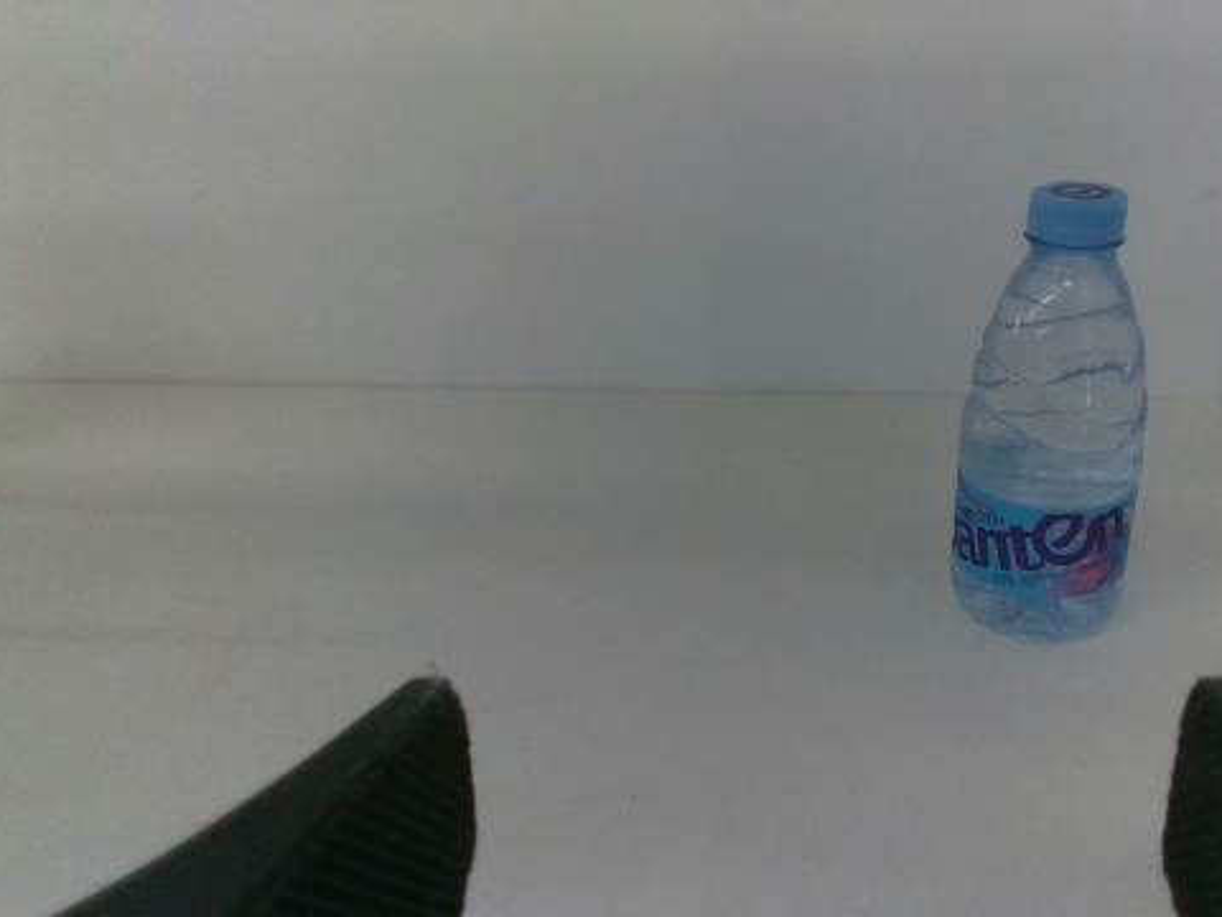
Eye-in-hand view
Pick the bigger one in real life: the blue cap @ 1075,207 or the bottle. the bottle
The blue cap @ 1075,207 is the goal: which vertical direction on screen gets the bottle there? up
